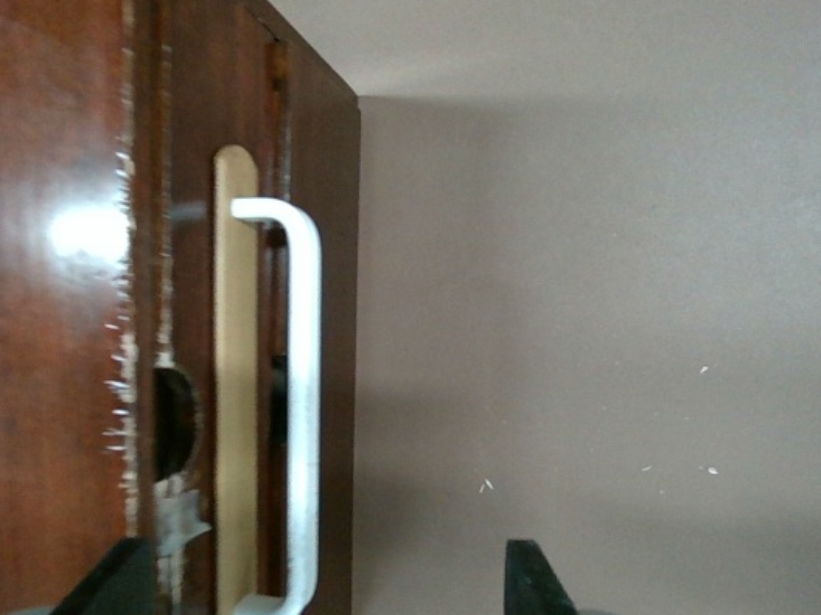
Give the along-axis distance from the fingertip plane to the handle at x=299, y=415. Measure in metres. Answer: Around 0.061m
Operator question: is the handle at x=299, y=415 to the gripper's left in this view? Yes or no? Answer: Yes
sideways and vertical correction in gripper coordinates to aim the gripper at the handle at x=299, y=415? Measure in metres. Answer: 0.014m left, then 0.031m up
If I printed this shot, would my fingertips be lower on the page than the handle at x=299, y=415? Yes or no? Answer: Yes
